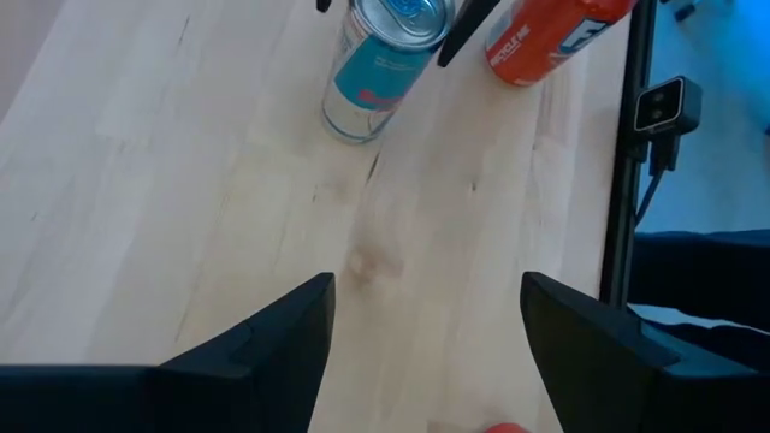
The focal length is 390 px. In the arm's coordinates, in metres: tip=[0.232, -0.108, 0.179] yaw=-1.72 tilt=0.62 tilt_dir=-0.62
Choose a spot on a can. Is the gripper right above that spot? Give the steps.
Can: pixel (394, 30)
Where the gripper would land: (324, 293)
Gap right in the image ≈ 0.009 m
Gap up in the image ≈ 0.122 m
Image right, in the arm's axes = (cos(yaw), sin(yaw)) = (cos(-1.72), sin(-1.72)) = (-0.149, -0.989)
Image up, in the arm's axes = (-sin(yaw), cos(yaw)) = (0.989, -0.149)
Move = gap right · image right + gap up · image up = 0.009 · (-0.149, -0.989) + 0.122 · (0.989, -0.149) = (0.119, -0.027) m
New position = tip + move = (0.232, -0.108) + (0.119, -0.027) = (0.351, -0.135) m
Length of the move = √(0.119² + (-0.027)²) = 0.122 m
Lined up (within 0.02 m)? 0.122 ≥ 0.02, so no
